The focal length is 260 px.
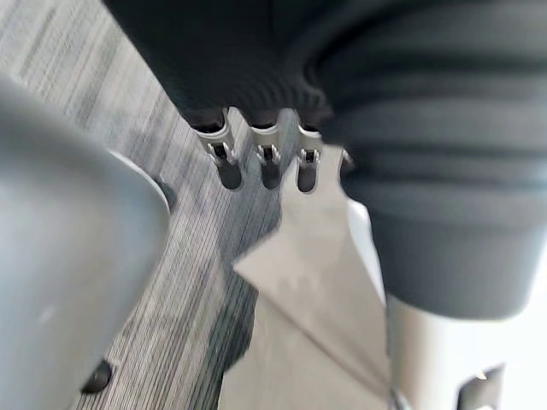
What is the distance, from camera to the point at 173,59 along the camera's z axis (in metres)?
0.07

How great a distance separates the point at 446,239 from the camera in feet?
0.15

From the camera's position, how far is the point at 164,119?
0.49 metres

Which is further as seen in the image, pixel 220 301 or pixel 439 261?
pixel 220 301

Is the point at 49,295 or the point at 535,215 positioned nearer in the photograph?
the point at 535,215

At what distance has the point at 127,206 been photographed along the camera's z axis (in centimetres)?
15.5

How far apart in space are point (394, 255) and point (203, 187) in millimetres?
504

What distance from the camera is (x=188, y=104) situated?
8.0 centimetres

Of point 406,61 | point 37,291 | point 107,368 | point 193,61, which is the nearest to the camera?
point 406,61

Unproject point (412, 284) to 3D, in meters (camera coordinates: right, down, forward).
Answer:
(0.025, 0.014, 0.050)

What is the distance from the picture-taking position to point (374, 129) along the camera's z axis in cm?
4.6

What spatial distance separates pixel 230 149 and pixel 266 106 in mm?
79

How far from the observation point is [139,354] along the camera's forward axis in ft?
1.61

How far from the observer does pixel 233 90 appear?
0.231 feet

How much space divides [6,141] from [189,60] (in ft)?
0.40

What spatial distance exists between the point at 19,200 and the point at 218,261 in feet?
1.41

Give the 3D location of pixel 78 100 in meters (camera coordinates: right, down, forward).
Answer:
(-0.361, -0.200, 0.456)
